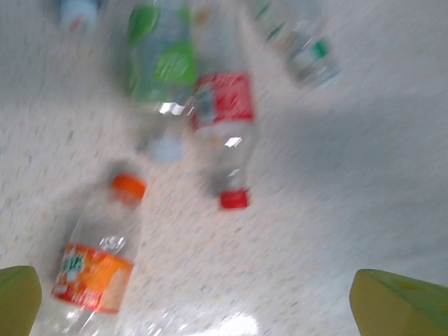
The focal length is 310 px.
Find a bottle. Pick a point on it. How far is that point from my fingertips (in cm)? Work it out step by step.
Where the fingertips would meet: pixel (194, 284), depth: about 9.3 cm
Bottle: pixel (76, 321), depth: about 22.2 cm
Ahead = object depth - fingertip depth = 22.2 - 9.3 = 12.9 cm
Right of the fingertips: about -8.3 cm
Down from the fingertips: about 7.5 cm
Straight-line distance = sqrt(ahead^2 + right^2 + down^2) = sqrt(12.9^2 + (-8.3)^2 + 7.5^2) = 17.1 cm
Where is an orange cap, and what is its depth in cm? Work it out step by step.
Position in the image: (126, 183)
Edges: (114, 178), (145, 190)
Span in pixels = sqrt((145 - 114)^2 + (190 - 178)^2) = 33 px
True span: about 2.9 cm
Depth = focal length * true span / span in pixels = 310 * 2.9 / 33 = 27.2 cm
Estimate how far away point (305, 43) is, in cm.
35.2
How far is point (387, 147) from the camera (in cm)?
43.5
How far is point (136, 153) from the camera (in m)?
0.31
